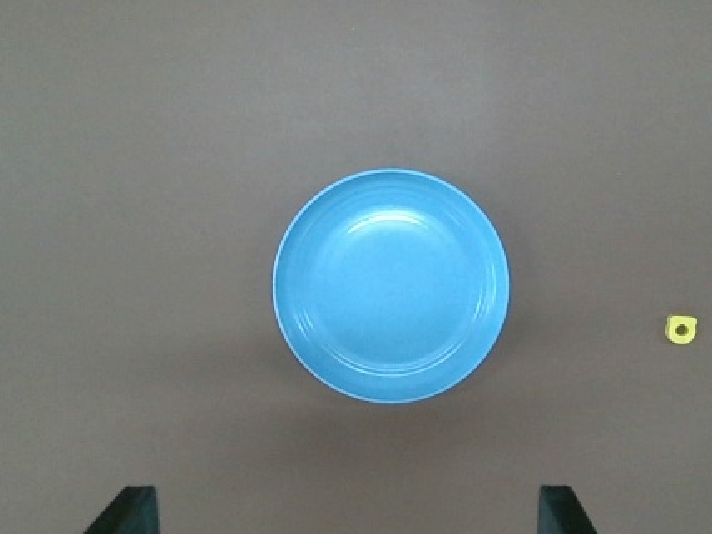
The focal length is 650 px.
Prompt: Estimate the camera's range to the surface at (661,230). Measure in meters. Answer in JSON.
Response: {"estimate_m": 0.549}

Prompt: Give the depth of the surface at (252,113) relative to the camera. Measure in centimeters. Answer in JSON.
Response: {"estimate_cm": 54.9}

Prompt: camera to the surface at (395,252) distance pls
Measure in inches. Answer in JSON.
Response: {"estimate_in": 21.8}

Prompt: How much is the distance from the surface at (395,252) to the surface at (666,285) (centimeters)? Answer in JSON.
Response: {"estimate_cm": 24.2}

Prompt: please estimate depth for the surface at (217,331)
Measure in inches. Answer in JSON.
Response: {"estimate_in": 22.4}

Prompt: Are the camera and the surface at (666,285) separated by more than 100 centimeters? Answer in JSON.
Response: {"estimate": false}

